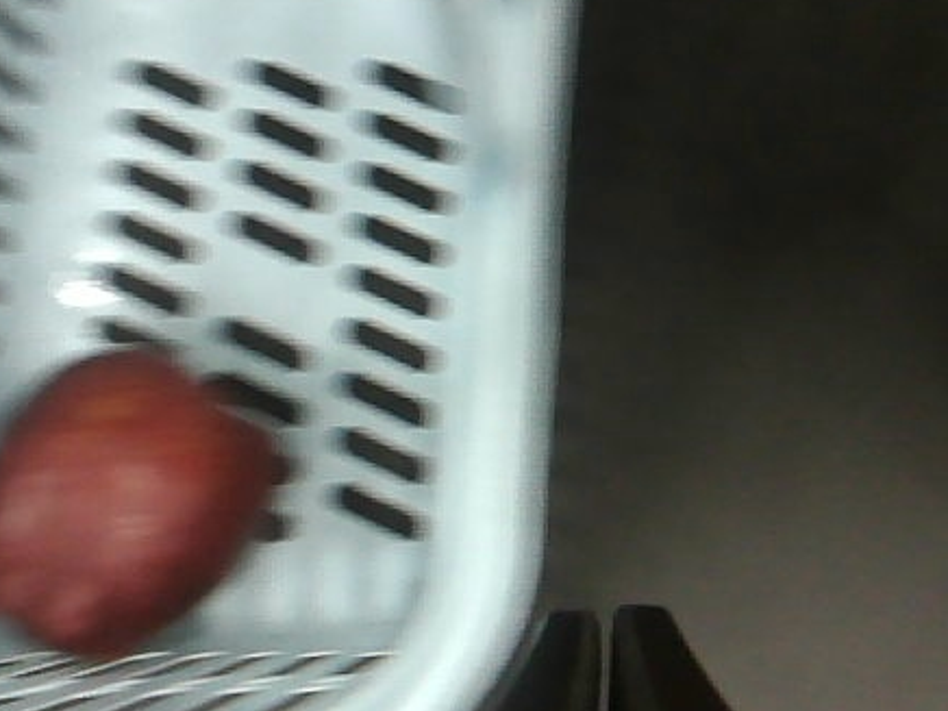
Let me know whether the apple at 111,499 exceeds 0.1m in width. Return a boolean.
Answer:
false
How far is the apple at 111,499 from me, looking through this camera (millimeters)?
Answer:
About 281mm from the camera.
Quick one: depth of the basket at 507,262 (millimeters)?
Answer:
It's roughly 220mm from the lens.
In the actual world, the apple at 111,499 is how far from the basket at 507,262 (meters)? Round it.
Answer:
Just about 0.14m.
